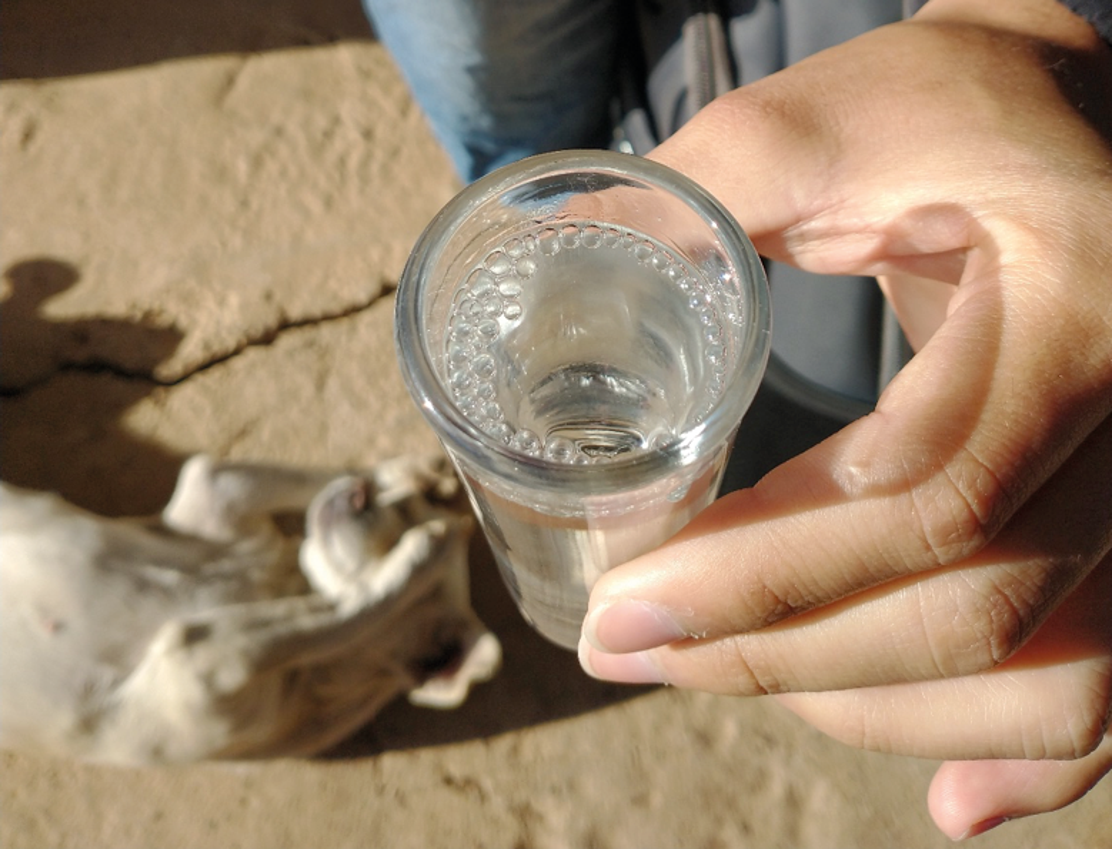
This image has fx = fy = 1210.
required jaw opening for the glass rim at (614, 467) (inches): 1.9
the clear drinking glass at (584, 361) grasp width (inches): 2.1
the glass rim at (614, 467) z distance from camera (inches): 6.0
